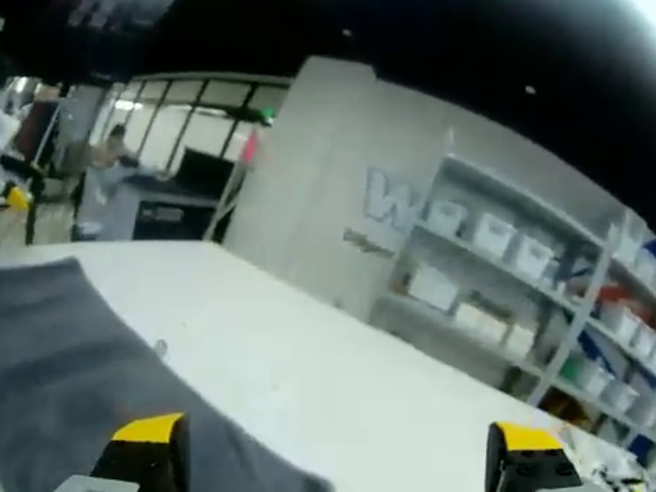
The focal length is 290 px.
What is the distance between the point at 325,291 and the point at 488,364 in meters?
1.695

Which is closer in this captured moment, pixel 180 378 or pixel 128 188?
pixel 180 378

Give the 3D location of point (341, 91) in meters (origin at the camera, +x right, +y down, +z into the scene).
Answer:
(0.132, -1.560, 2.673)

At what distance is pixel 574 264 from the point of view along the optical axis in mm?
2054

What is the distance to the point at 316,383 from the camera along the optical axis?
20.60 inches

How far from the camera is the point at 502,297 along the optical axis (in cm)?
230.3

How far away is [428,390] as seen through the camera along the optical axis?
67.2 centimetres

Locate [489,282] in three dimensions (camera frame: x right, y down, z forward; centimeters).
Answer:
(144.0, 28.2, 234.8)

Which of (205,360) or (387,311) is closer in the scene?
(205,360)

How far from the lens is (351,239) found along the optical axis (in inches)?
107.27

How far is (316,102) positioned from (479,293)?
2378 mm

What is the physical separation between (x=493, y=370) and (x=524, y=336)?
0.521 metres

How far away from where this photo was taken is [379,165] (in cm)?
267.2

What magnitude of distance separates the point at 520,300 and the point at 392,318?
122.4 centimetres

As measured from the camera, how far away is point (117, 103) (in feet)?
15.166

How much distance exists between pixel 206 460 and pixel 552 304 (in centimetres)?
290.8

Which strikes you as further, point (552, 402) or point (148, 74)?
point (148, 74)

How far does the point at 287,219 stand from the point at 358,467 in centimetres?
257.5

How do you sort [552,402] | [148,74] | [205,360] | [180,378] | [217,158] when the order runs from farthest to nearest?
[148,74]
[217,158]
[552,402]
[205,360]
[180,378]

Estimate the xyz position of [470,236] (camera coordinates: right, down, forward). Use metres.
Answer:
(1.032, -0.097, 1.990)

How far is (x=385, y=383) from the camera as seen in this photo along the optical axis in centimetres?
62.6

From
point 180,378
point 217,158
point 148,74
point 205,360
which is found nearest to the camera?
point 180,378

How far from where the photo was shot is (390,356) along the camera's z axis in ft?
2.646
